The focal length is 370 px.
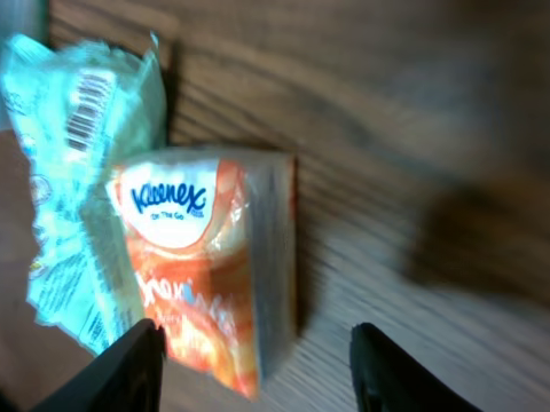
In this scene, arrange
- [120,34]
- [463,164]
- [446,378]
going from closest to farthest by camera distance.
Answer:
[463,164] → [446,378] → [120,34]

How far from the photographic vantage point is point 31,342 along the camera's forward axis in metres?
0.27

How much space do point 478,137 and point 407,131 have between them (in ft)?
0.05

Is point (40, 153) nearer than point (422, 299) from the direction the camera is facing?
No

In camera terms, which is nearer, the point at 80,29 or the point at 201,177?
the point at 201,177

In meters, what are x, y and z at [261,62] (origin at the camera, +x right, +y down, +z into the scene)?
(-0.004, -0.042, 0.108)

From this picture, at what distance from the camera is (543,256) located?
89 mm

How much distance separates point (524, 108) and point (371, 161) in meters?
0.04

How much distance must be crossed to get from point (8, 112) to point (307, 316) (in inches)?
5.78

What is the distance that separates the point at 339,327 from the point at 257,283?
3.8 centimetres

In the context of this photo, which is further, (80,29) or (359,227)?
(80,29)

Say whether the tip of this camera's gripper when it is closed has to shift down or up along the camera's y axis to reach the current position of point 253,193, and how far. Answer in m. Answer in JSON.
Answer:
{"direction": "up", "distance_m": 0.038}

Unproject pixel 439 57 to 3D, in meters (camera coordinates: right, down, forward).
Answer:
(0.038, -0.034, 0.086)

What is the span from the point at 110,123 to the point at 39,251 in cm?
14.8

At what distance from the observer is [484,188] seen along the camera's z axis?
0.296ft

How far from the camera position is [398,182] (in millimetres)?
100

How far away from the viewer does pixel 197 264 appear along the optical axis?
4.05 inches

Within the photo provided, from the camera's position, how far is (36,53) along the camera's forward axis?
0.468 feet

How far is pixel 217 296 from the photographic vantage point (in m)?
0.10

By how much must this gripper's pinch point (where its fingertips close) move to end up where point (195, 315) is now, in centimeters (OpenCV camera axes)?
(-2.1, -0.2, 1.5)

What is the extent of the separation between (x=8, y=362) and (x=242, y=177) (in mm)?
337

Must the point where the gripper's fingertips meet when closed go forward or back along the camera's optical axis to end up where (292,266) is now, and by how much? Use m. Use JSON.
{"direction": "forward", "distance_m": 0.028}

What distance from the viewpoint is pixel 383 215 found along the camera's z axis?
0.10m

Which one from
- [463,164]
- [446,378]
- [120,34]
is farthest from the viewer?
[120,34]

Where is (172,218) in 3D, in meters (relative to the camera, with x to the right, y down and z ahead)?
(-0.029, 0.003, 0.103)

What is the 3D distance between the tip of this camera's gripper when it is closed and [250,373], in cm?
2.3

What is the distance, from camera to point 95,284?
0.13 m
